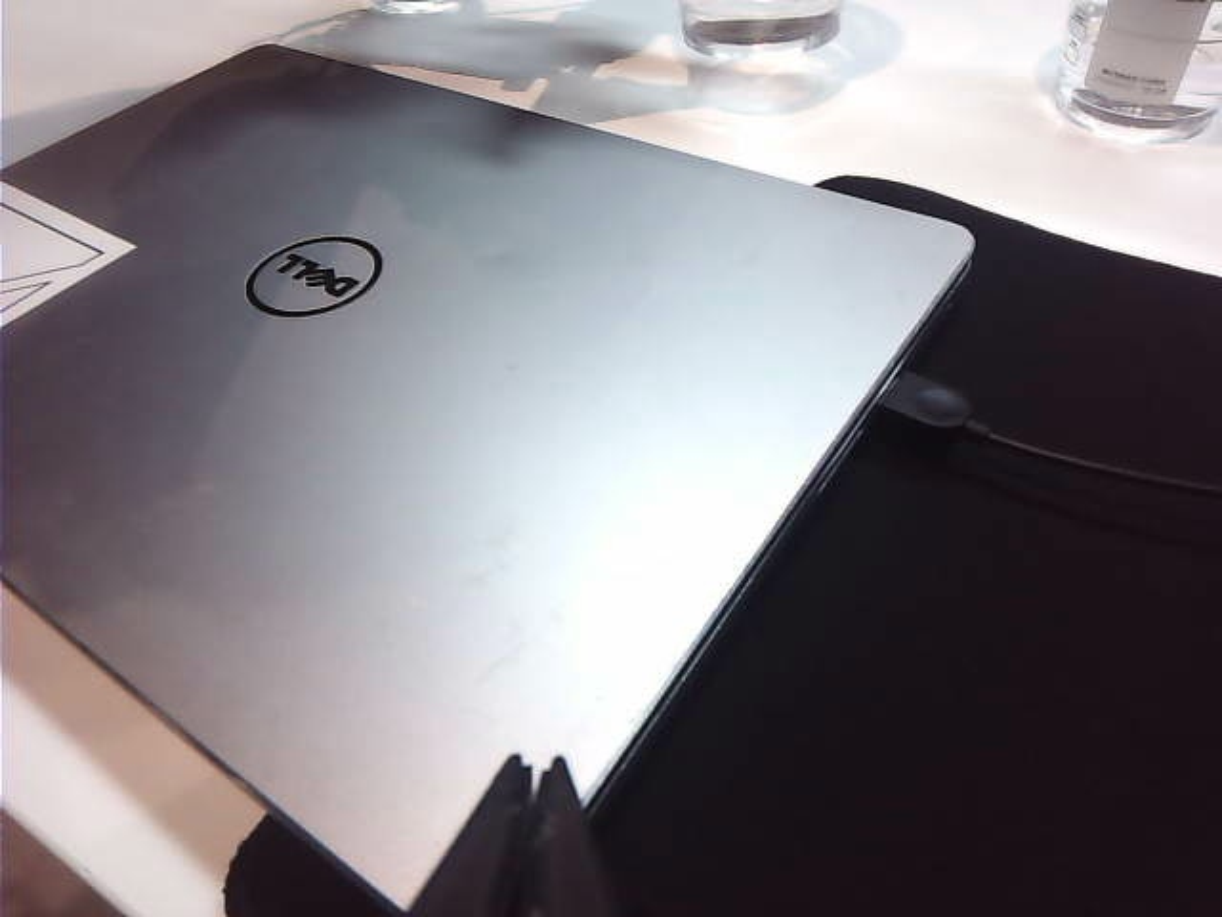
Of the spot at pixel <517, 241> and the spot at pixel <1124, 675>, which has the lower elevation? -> The spot at pixel <1124, 675>
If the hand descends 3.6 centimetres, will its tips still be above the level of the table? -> Yes
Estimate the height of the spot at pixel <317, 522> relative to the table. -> About 2.1 centimetres
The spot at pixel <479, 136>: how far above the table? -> About 2.2 centimetres
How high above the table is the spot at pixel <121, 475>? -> About 2.1 centimetres
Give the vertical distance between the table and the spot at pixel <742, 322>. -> About 2.3 centimetres
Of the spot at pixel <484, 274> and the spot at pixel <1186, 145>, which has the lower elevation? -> The spot at pixel <1186, 145>
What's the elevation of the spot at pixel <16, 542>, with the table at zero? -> About 2.0 centimetres
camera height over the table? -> About 17.0 centimetres
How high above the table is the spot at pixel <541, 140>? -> About 2.3 centimetres
